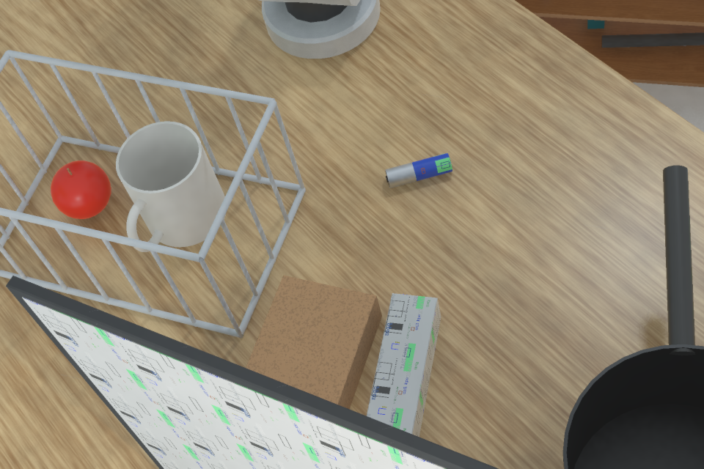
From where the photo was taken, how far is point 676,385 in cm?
100.6

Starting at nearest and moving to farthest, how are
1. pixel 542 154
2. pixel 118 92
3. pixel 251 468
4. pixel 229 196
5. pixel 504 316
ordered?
pixel 251 468 < pixel 229 196 < pixel 504 316 < pixel 542 154 < pixel 118 92

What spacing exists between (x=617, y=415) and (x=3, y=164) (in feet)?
2.48

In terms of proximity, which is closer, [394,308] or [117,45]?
[394,308]

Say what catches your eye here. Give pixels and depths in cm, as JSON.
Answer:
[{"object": "mug", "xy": [163, 168], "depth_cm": 123.7}]

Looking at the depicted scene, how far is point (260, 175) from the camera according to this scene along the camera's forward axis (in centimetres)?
124.0

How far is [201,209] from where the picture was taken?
1182 mm

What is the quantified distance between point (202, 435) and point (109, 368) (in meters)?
0.09

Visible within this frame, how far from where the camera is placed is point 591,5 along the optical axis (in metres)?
2.10

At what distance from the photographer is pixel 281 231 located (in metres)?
1.20

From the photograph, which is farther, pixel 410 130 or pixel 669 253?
pixel 410 130

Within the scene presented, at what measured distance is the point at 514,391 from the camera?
3.515 feet

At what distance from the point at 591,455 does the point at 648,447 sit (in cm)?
5.2

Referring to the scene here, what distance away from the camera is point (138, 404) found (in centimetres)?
78.8

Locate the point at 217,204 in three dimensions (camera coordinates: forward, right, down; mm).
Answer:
(1207, -145, -32)

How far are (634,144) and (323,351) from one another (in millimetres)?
408

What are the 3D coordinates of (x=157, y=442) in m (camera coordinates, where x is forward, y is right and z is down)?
(0.866, -0.150, 0.161)

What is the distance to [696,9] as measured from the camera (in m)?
2.06
